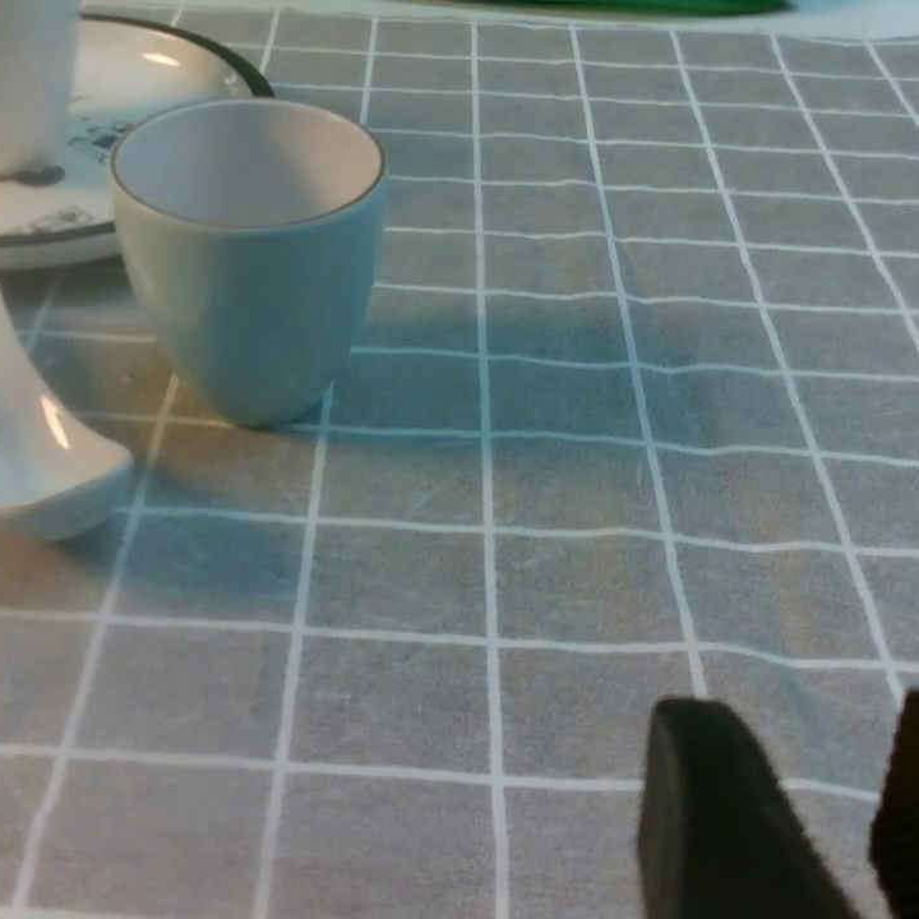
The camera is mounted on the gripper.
[request] How wide is the cup seen at 249,176, for grasping purposes? [centimeters] Tell me briefly.
[reply] I'd say 6.7 centimeters.
